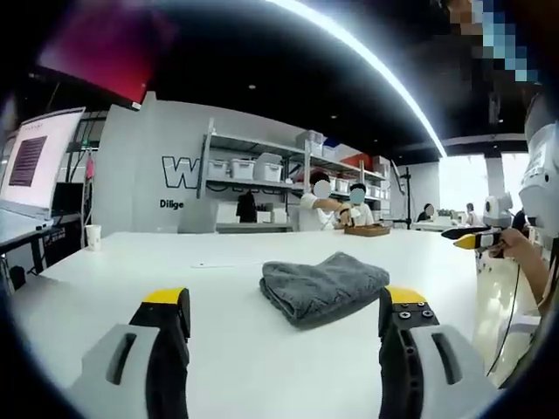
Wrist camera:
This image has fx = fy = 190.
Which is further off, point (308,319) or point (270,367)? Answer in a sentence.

Point (308,319) is the farther one.

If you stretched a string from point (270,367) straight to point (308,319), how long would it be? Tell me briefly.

Roughly 89 mm in a straight line.

